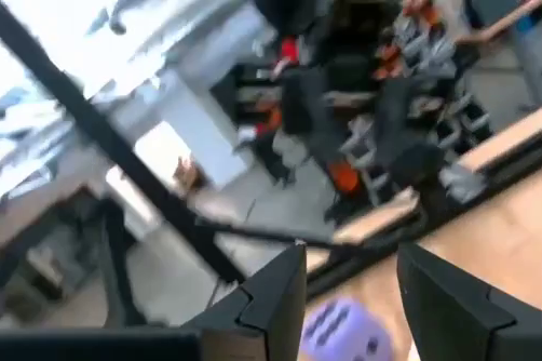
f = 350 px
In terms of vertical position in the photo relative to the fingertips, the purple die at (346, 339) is further down.
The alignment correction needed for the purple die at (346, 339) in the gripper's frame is 2 centimetres right and 23 centimetres down.
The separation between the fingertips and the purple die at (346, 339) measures 31 centimetres.
